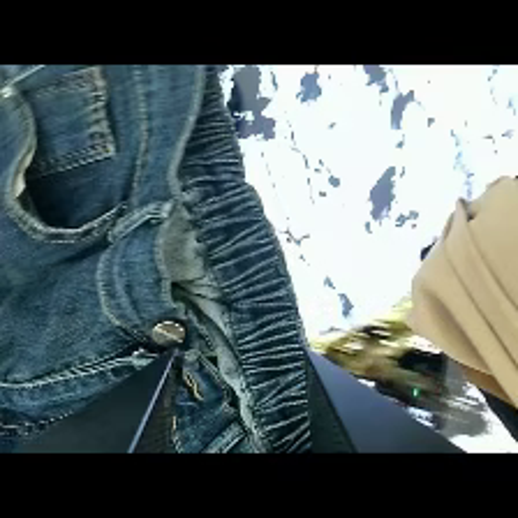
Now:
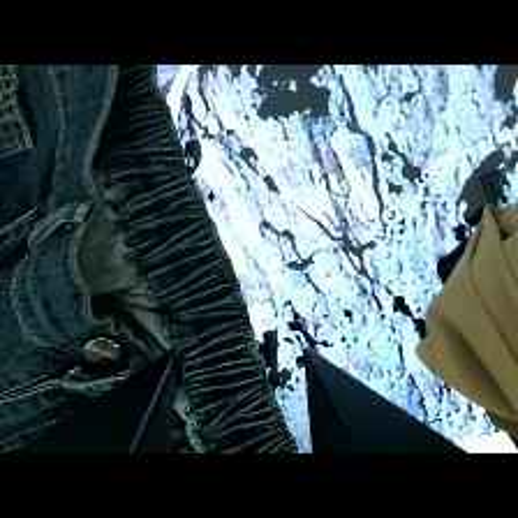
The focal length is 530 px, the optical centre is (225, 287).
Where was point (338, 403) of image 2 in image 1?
on the gripper
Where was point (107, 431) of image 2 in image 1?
on the gripper
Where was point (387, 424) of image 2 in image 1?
on the gripper
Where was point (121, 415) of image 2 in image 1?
on the gripper
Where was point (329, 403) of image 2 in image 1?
on the gripper
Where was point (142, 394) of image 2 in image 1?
on the gripper
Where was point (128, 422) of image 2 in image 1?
on the gripper
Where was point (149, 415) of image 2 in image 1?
on the gripper
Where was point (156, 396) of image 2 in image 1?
on the gripper
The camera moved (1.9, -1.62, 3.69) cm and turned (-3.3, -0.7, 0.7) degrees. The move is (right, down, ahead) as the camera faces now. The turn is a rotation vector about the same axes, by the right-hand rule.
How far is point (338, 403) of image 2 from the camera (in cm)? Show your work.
Same point in image 1: it moves with the camera, so can't triangulate
Depth ≈ 14.8 cm
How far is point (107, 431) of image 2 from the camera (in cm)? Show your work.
Same point in image 1: it moves with the camera, so can't triangulate
Depth ≈ 13.1 cm
